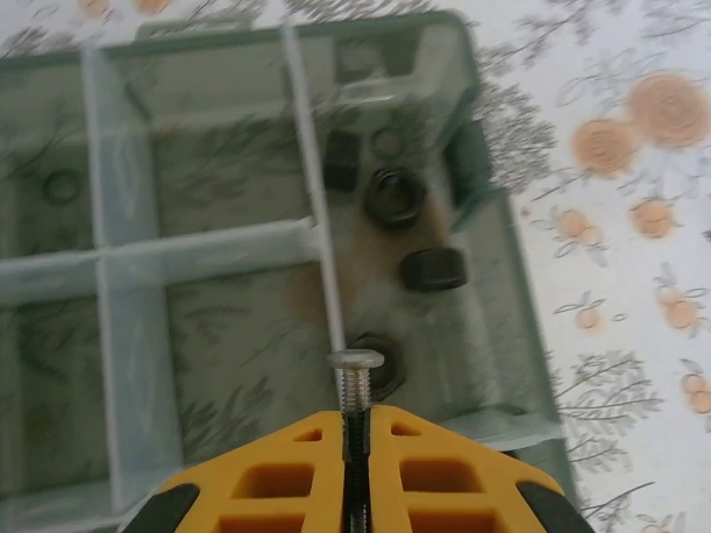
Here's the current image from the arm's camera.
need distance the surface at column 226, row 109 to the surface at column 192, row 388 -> About 119 millimetres apart.
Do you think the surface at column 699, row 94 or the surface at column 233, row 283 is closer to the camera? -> The closer one is the surface at column 233, row 283.
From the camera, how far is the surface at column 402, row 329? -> The depth is 191 millimetres.
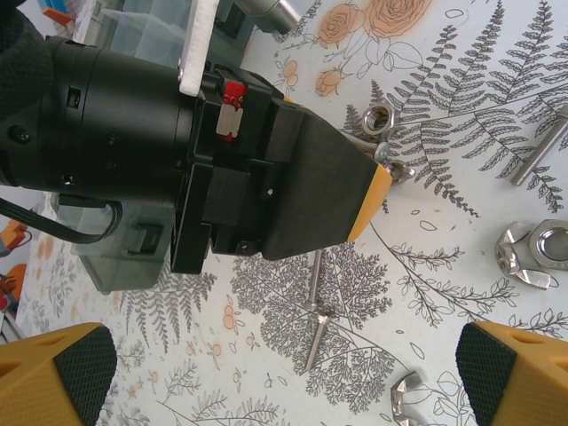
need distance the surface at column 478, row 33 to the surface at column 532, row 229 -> About 97 millimetres apart.
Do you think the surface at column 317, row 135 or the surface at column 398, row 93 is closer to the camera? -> The closer one is the surface at column 317, row 135.
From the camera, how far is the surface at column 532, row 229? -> The depth is 142 millimetres.
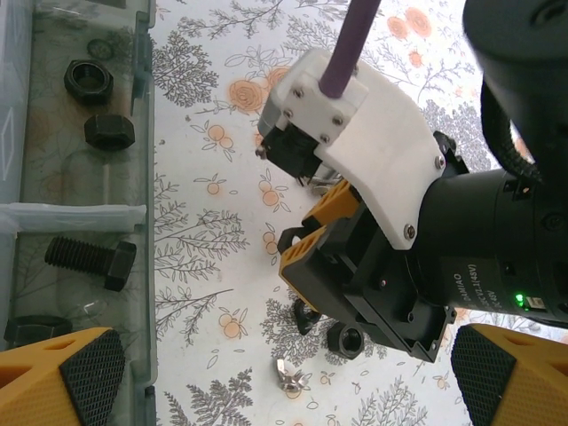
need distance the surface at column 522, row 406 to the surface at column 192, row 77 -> About 256 millimetres apart.
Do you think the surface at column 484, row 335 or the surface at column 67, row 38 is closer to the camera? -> The closer one is the surface at column 484, row 335.
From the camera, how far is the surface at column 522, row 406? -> The depth is 68 millimetres.
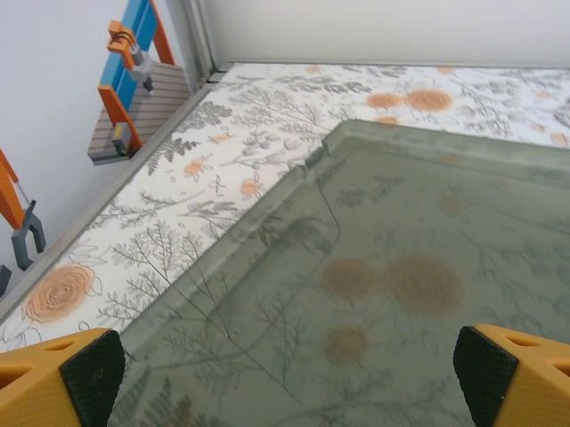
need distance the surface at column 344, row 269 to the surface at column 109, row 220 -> About 176 millimetres apart.
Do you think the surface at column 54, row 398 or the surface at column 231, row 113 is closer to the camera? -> The closer one is the surface at column 54, row 398.
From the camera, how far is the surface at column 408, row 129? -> The depth is 275 millimetres.
